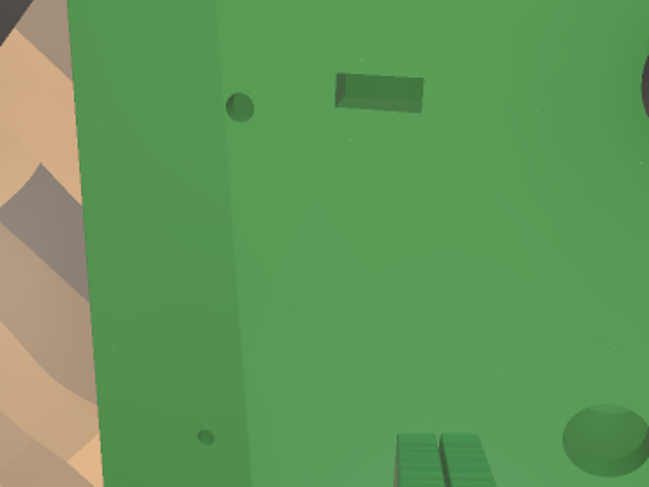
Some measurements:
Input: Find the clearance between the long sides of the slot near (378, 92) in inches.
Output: 0.3
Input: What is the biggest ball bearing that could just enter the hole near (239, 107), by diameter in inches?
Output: 0.3
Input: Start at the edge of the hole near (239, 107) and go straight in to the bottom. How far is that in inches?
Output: 0.2
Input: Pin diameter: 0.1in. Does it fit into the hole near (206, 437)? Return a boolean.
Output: True
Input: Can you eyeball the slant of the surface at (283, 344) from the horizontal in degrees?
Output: 0
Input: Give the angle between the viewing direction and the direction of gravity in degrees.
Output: 24
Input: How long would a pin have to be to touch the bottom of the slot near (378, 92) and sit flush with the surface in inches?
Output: 0.5
